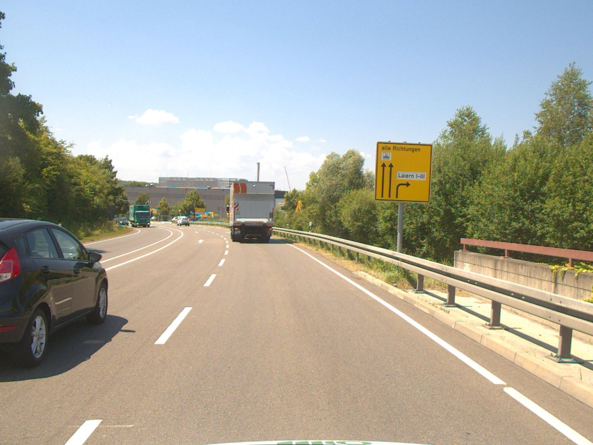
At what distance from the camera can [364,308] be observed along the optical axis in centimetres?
1041

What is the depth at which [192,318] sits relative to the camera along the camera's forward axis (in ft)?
30.2

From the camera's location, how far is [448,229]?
35.2m

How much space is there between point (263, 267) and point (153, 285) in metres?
5.78

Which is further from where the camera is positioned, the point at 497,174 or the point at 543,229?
the point at 497,174

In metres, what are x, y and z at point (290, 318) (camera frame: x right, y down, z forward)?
(-0.09, 1.41, 9.22)

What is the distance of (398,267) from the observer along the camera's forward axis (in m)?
14.5

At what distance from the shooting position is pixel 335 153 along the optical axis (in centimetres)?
7153

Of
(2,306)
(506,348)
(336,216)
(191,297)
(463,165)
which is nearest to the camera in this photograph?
(2,306)

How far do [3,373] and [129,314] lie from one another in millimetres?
4121

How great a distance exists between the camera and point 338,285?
13.9 m

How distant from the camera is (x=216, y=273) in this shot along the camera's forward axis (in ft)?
53.9

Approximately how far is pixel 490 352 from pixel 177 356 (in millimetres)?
3596

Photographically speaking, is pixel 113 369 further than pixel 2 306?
Yes

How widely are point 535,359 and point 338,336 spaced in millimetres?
2555

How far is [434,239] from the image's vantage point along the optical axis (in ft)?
119

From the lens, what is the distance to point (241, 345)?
7239mm

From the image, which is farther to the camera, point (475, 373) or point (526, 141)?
point (526, 141)

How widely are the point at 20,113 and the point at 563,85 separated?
84.3ft

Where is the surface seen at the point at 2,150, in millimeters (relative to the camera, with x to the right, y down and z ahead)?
(-13111, -3063, 26527)

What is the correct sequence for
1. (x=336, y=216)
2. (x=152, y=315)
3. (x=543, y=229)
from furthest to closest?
(x=336, y=216) > (x=543, y=229) > (x=152, y=315)

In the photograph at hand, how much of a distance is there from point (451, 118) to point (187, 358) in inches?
1345

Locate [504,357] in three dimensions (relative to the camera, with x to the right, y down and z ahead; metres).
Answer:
(2.33, 1.45, 6.74)
